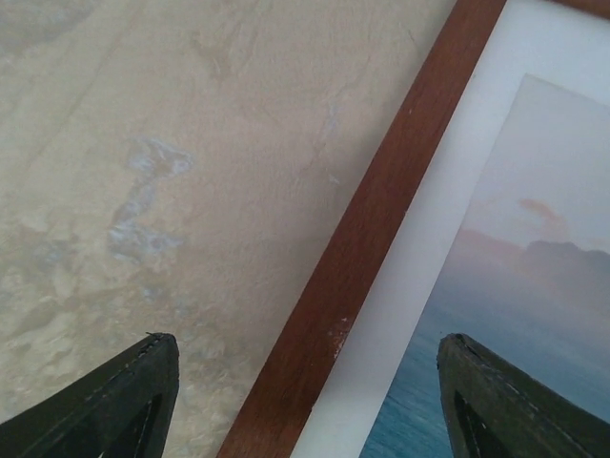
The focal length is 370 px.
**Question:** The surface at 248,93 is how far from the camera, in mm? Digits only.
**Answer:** 178

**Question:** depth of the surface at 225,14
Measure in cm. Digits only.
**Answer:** 19.4

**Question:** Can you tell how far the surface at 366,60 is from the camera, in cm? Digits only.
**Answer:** 18.3

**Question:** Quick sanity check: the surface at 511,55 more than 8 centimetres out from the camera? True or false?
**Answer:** True

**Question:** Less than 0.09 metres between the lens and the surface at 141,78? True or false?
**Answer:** False

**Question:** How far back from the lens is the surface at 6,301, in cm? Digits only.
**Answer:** 15.0

